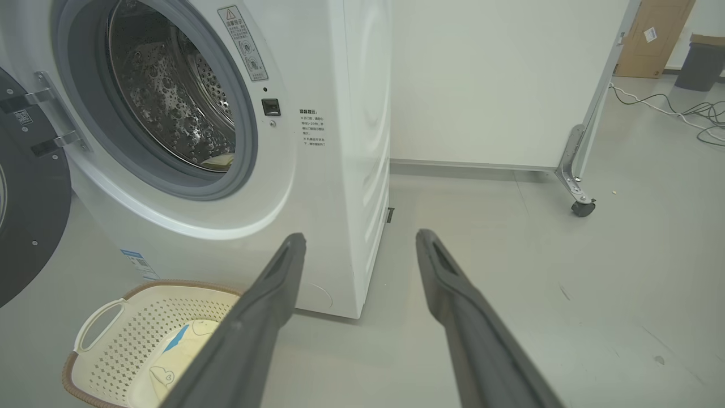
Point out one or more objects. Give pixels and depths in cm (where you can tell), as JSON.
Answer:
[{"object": "white wall panel", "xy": [498, 85], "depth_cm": 82.8}, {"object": "dark bin", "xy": [702, 63]}]

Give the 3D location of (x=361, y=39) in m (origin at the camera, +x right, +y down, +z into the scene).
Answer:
(0.000, -0.217, 0.369)

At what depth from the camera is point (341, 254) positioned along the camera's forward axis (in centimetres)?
46.5

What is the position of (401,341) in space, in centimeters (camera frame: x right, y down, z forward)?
(8.1, 27.9, 56.7)

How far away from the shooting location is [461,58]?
804mm

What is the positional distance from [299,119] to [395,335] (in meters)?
0.467

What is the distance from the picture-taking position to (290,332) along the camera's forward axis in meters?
0.598

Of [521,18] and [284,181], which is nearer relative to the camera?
[284,181]

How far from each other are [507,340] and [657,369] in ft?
2.354

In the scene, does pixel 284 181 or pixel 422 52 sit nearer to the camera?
pixel 284 181

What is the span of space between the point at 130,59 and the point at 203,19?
0.995ft

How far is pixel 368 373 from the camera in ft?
1.718

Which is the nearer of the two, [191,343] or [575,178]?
[191,343]

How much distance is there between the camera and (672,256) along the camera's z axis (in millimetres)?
692

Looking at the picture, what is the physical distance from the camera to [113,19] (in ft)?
1.345

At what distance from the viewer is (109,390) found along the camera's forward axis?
469 mm

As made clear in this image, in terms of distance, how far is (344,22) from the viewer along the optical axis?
302mm

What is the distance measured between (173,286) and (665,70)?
3430mm
